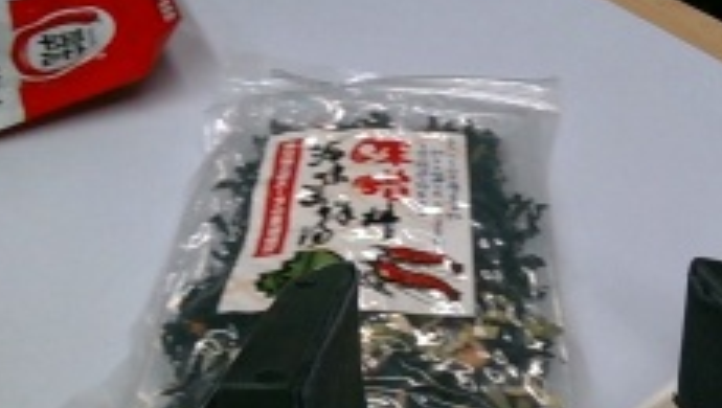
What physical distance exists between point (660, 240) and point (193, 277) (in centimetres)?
21.4

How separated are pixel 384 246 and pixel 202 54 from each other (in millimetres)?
228

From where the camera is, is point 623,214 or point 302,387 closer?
point 302,387

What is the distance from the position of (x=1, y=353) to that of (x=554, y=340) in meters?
0.228

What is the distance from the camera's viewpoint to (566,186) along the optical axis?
1.124ft

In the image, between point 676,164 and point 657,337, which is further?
point 676,164

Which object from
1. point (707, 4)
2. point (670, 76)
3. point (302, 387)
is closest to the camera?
point (302, 387)

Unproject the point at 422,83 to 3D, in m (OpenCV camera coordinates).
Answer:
(0.036, -0.069, 0.398)

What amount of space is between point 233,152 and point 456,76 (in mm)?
140

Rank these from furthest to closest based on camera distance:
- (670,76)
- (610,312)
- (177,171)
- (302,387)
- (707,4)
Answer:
(707,4) > (670,76) > (177,171) > (610,312) > (302,387)

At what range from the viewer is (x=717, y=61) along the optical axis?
16.32 inches

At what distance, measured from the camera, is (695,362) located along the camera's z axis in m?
0.087

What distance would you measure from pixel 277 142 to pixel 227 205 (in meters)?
0.045

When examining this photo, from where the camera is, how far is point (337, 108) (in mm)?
378

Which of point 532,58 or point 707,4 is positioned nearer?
point 532,58

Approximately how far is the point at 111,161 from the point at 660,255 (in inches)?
11.31

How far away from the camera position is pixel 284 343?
0.080 meters

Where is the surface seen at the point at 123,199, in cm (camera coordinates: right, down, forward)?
(-11.7, -0.1, 36.5)

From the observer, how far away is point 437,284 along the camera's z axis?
272 mm

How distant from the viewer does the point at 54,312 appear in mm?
315

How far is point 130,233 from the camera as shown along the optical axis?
34.6 cm

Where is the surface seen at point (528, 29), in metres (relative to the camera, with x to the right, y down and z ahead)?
(0.113, -0.116, 0.455)

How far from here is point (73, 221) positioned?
356 millimetres
